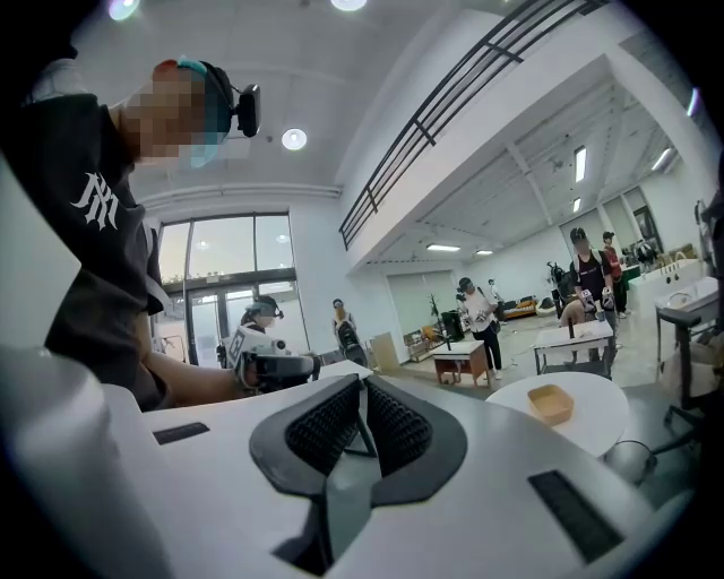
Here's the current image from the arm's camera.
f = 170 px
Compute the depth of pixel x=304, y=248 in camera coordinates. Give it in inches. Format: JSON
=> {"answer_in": 150.3}
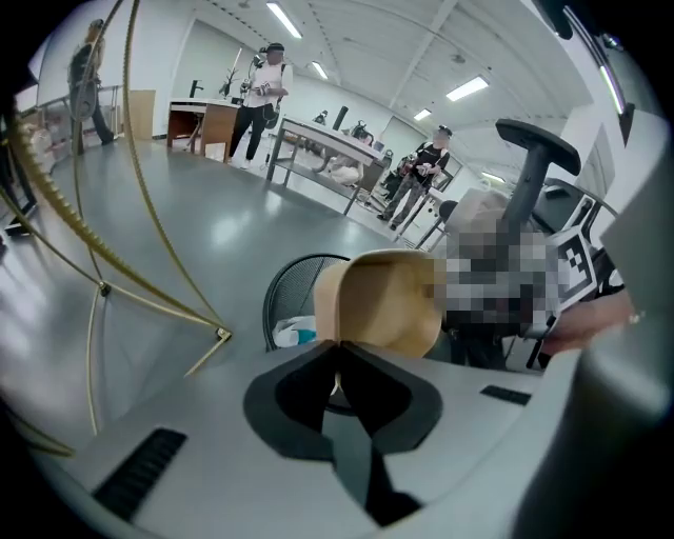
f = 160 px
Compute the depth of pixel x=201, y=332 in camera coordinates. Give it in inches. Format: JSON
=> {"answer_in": 12.3}
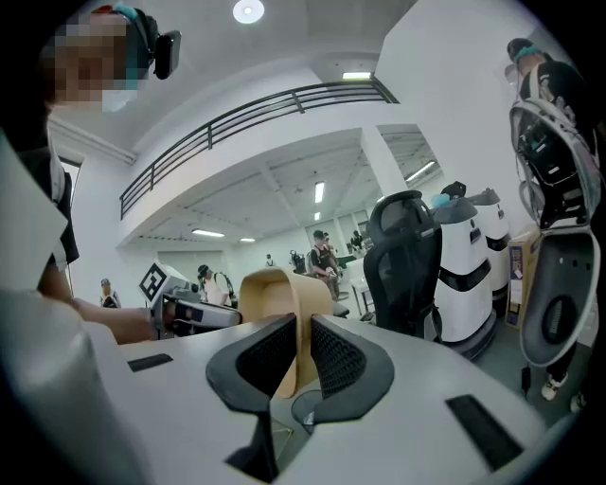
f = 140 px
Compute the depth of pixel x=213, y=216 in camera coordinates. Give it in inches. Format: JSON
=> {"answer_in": 127.2}
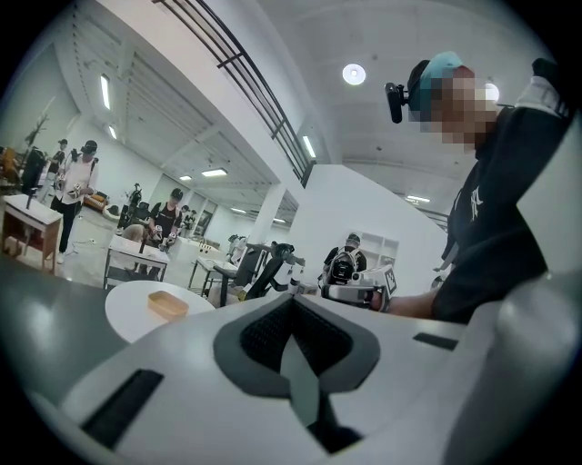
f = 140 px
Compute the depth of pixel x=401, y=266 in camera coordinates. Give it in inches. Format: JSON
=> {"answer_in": 79.7}
